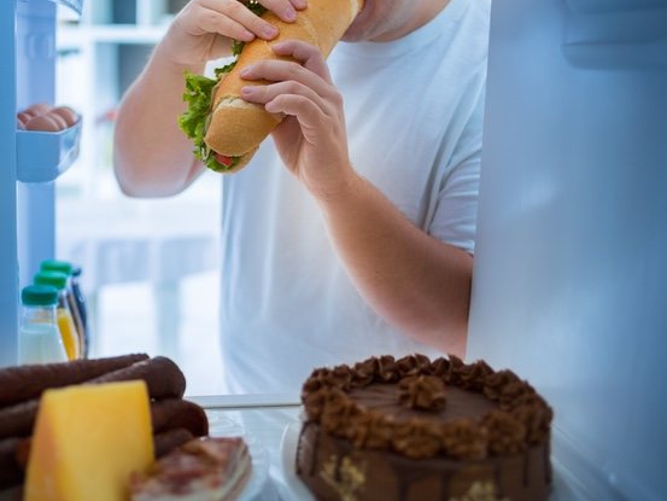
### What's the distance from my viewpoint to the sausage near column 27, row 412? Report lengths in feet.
It's 4.0ft away.

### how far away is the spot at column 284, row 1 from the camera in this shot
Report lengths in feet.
It's about 5.5ft away.

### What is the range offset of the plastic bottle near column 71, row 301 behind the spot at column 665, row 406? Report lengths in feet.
Around 2.0ft deeper.

